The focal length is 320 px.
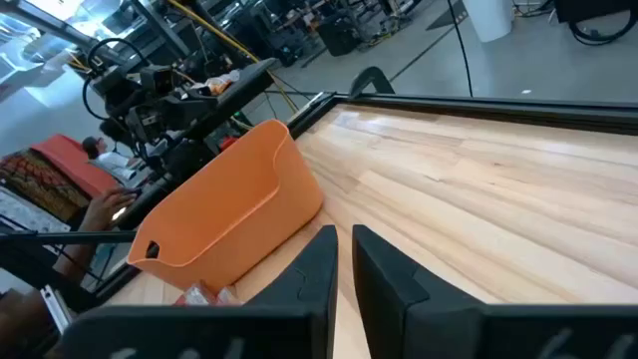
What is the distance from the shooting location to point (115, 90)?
1.842 feet

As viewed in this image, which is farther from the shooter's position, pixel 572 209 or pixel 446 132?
pixel 446 132

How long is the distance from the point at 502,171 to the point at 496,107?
0.333ft

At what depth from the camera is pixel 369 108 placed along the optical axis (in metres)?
0.65

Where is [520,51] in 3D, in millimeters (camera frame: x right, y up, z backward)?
(1328, 840, -2080)

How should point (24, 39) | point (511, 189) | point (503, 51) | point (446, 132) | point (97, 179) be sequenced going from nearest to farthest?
point (511, 189) → point (446, 132) → point (503, 51) → point (97, 179) → point (24, 39)

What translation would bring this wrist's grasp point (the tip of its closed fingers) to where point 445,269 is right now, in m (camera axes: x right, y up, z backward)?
(0.101, -0.059, -0.171)

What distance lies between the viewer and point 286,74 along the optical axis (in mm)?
5131

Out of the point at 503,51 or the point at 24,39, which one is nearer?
the point at 503,51

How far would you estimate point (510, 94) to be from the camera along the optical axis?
1.80m

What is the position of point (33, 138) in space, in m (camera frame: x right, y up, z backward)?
(-3.539, 0.533, -4.004)

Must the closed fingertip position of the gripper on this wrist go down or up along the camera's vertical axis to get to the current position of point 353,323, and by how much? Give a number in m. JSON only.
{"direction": "down", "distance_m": 0.111}

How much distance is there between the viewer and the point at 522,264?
0.24 meters

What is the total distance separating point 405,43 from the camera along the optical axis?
362.2cm

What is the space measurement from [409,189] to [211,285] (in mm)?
290

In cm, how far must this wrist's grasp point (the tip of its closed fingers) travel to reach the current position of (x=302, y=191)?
32.8

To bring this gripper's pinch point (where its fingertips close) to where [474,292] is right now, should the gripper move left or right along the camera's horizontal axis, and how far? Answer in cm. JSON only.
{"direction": "right", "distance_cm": 11.2}

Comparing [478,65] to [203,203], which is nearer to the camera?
[203,203]

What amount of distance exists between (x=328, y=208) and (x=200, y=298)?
20.3cm

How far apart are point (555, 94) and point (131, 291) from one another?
6.344 ft

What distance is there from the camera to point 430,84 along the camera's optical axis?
2.50m

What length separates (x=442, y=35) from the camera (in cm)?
316.2

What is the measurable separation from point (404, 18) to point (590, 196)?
4.65 meters

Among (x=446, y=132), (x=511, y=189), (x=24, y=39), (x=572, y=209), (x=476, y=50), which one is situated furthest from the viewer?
(x=24, y=39)

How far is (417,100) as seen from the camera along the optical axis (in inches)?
20.46

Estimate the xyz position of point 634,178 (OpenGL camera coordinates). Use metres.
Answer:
(0.242, 0.002, -0.244)

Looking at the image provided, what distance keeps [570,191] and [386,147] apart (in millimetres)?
261
